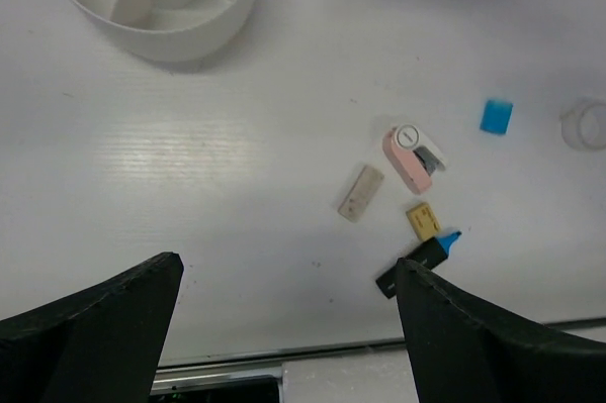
<question>Would you say the white bowl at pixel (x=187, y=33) is left or right of the gripper?</question>
<answer>left</answer>
<question>Would you say the marker is left or right of the gripper?</question>
<answer>right</answer>
<question>How far does the hand have to reach forward to get level with the marker? Give it in inches. Roughly is fine.</question>
<answer>6 in</answer>
<question>What's the approach distance from the fingertips to the white bowl? Give it in inches. Roughly is fine.</question>
<answer>7 in</answer>
